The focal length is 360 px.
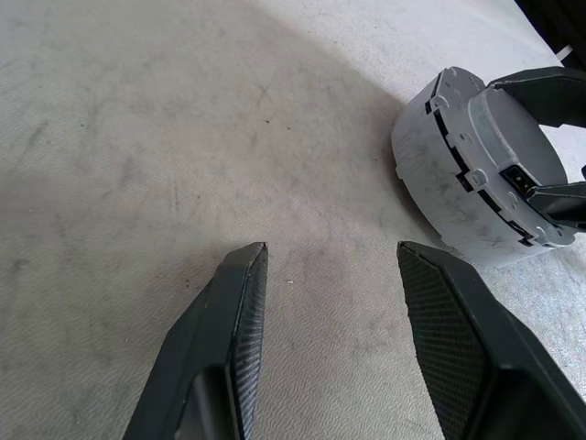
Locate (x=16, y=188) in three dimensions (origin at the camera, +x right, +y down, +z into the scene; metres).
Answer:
(-0.061, -0.008, 0.078)

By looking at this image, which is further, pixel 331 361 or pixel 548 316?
pixel 548 316

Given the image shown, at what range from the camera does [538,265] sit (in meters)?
0.18

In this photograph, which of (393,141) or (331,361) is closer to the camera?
(331,361)

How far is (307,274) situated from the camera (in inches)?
4.21

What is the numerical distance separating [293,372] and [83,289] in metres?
0.05

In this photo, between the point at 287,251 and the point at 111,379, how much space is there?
55 mm

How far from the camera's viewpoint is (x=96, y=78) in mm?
101

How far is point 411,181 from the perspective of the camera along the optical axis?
0.14 m

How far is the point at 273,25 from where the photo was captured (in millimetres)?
158

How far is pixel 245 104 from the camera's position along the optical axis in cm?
12.7

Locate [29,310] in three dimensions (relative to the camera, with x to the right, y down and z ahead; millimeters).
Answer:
(-51, 17, 69)

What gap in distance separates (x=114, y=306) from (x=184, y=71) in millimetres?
81

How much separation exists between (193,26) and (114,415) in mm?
128

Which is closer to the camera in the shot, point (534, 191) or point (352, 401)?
point (352, 401)

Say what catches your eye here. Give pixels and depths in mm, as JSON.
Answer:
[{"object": "housing", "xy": [476, 174], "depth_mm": 124}]

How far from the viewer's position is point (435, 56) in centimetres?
24.4

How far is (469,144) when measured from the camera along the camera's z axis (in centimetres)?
13.0
